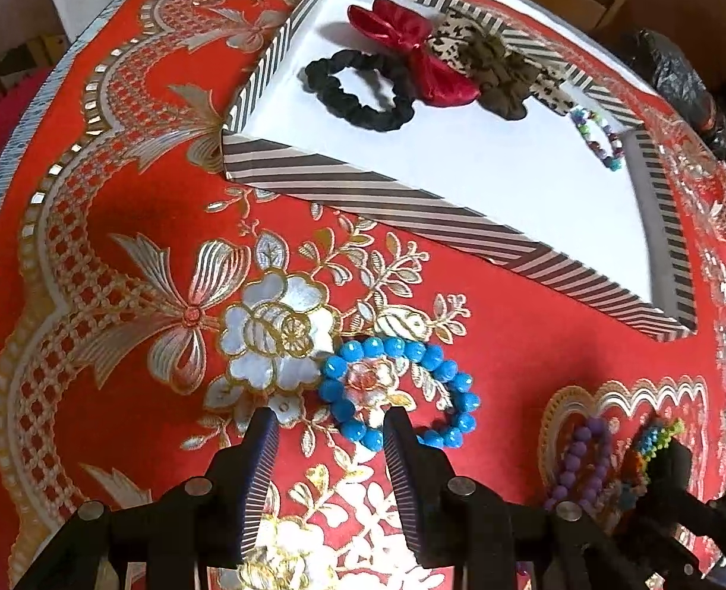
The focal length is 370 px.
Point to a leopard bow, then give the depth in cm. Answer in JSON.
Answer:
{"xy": [495, 65], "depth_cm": 22.4}

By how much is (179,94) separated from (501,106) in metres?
0.209

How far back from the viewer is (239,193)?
160mm

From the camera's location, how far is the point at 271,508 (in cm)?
12.5

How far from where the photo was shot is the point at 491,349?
173 millimetres

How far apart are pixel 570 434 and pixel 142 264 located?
0.776ft

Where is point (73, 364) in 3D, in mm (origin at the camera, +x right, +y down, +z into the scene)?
(-122, 27, 117)

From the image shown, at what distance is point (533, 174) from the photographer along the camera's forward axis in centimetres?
21.9

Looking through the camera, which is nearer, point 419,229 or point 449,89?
point 419,229

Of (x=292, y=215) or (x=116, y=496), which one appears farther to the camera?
(x=292, y=215)

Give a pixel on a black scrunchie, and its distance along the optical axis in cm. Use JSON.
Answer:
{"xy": [359, 88], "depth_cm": 19.9}

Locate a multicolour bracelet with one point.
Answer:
[596,136]

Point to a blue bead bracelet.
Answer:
[400, 391]

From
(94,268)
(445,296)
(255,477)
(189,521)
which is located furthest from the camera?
(445,296)

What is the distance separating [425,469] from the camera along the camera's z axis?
85 millimetres

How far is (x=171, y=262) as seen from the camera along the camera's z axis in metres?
0.142

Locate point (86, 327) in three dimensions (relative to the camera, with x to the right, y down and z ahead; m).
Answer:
(-0.118, 0.012, 0.123)

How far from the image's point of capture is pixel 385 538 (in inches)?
5.21

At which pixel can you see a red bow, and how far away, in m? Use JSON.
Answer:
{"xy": [412, 53], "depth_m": 0.199}

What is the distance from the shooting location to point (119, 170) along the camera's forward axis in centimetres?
14.7

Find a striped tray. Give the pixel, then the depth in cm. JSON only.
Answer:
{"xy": [391, 198], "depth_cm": 15.0}

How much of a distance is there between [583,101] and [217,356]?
1.233 ft

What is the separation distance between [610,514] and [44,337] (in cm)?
33.2
